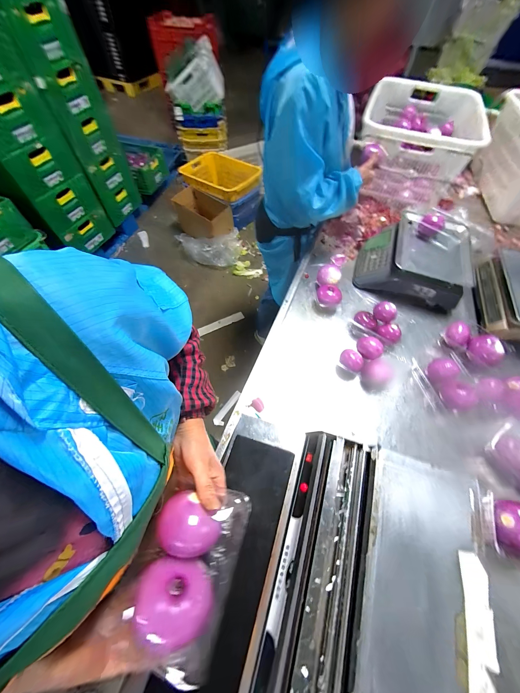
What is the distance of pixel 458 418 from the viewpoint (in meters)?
0.66

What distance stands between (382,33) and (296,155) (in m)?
0.63

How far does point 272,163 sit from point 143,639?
1.04 metres

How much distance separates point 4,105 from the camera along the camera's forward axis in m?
1.17

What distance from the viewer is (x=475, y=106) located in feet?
3.48

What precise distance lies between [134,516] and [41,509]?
0.293 ft

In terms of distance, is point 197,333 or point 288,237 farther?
point 288,237

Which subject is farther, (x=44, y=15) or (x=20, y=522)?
(x=44, y=15)

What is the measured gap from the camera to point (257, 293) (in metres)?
1.72

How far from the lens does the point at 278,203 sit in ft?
2.76

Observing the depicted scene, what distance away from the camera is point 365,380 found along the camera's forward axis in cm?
69.1

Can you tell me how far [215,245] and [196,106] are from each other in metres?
0.98

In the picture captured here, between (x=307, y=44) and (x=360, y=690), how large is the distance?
1.16 meters

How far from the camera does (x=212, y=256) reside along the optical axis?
5.817ft

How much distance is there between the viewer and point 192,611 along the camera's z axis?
10.91 inches

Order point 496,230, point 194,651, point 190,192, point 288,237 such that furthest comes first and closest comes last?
point 190,192 → point 496,230 → point 288,237 → point 194,651

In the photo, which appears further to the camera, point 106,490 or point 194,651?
point 194,651

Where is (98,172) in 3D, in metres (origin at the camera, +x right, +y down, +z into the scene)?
(-1.042, -1.123, 1.592)

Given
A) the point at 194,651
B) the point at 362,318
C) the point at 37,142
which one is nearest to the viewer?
the point at 194,651

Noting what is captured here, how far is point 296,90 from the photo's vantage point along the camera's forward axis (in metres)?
0.58

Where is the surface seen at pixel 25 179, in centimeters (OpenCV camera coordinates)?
(-127.2, -90.9, 133.9)

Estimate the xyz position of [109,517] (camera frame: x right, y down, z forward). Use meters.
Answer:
(-0.117, 0.133, 0.191)

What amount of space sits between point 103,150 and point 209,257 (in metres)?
0.86
